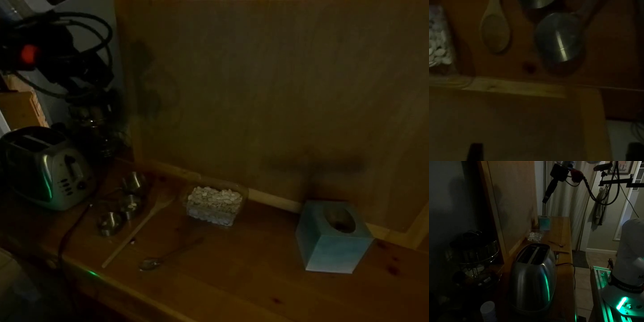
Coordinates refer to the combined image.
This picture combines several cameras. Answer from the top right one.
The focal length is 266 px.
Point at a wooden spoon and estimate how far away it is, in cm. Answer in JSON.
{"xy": [494, 27], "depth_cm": 47.5}
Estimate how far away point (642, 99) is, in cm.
55.0
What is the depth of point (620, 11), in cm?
43.3
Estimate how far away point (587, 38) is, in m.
0.47
